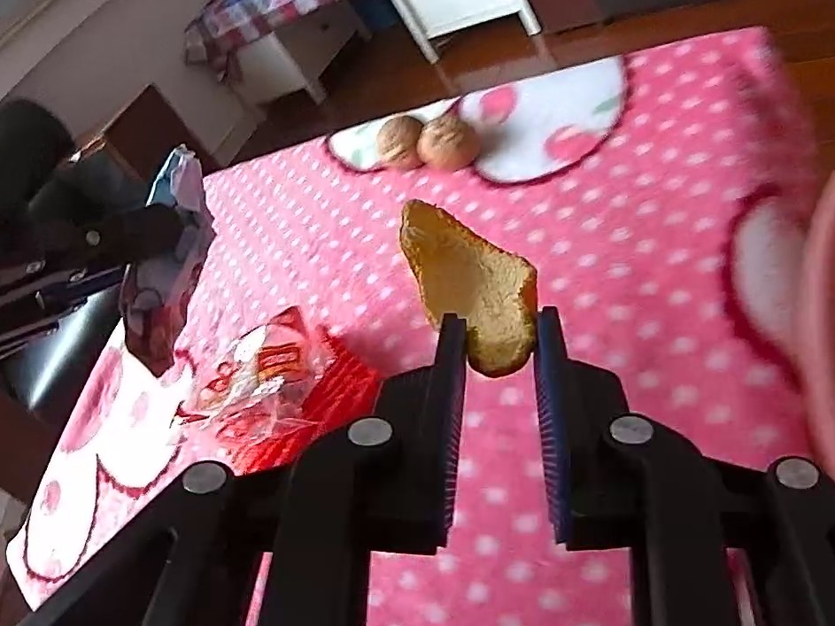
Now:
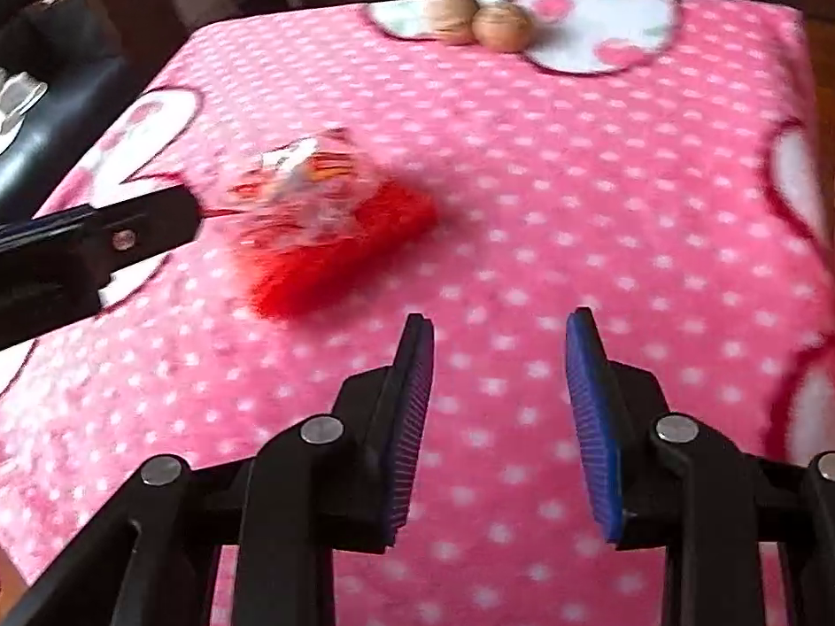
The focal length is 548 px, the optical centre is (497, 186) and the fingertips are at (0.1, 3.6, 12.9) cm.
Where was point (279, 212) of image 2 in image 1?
[246, 407]
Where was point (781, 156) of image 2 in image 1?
[745, 252]
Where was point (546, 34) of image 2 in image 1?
[494, 139]
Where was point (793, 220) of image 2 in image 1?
[758, 341]
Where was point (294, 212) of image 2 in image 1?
[254, 408]
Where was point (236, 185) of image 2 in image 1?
[212, 379]
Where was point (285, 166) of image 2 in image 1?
[246, 360]
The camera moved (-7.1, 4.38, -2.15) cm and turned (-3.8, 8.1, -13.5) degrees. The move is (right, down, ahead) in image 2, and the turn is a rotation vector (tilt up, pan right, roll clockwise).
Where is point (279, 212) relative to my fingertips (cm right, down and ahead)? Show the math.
In image 1: (246, 407)
Lens distortion: too large to triangulate
Estimated depth ≈ 22.3 cm
Right of the camera ≈ -9.4 cm
Down from the camera ≈ 1.1 cm
From the fingertips = (right, down, depth) - fingertips = (-9.4, 1.1, 22.3) - (0.1, 3.6, 12.9) = (-9.5, -2.5, 9.4) cm
Between the fingers? no
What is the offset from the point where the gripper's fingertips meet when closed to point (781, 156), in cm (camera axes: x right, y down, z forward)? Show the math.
In image 1: (745, 252)
Lens distortion: too large to triangulate
Estimated depth ≈ 23.1 cm
Right of the camera ≈ 13.3 cm
Down from the camera ≈ -1.4 cm
From the fingertips = (right, down, depth) - fingertips = (13.3, -1.4, 23.1) - (0.1, 3.6, 12.9) = (13.2, -5.0, 10.2) cm
Between the fingers? no
